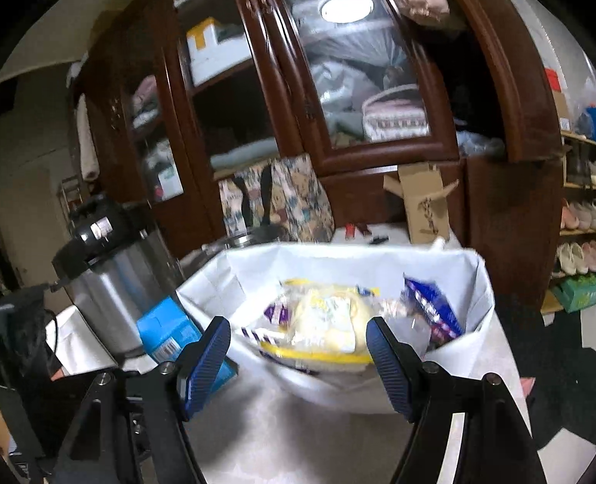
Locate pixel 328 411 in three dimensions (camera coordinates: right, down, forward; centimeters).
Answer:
(2.9, 15.9, 18.0)

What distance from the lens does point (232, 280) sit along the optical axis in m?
0.35

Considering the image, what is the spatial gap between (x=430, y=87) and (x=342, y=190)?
364 millimetres

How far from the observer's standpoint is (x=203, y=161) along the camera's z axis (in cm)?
70.1

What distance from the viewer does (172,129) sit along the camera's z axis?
2.223 feet

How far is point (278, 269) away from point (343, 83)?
52.1 centimetres

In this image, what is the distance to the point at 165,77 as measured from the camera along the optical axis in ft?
1.96

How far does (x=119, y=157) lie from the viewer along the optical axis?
830 millimetres

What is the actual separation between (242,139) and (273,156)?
0.385 ft

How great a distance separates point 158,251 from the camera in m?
0.35

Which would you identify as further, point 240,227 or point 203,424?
point 240,227

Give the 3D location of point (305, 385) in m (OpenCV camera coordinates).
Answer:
(0.005, 0.093, 0.134)

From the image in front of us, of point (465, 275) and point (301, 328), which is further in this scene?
point (465, 275)

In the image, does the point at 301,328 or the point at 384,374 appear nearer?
the point at 384,374

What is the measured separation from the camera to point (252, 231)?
54.9 centimetres

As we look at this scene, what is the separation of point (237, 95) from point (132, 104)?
658 mm

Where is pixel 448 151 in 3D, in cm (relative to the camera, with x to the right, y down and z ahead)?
(36.4, -22.7, 46.2)

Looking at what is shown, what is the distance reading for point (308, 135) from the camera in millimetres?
562

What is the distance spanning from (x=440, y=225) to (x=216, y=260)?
0.41m

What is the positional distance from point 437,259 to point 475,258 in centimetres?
4.1

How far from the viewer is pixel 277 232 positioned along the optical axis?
1.687 ft

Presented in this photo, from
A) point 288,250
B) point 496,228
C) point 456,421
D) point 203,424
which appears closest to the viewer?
point 456,421

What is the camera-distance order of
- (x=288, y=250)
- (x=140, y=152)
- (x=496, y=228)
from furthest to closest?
(x=140, y=152) → (x=496, y=228) → (x=288, y=250)
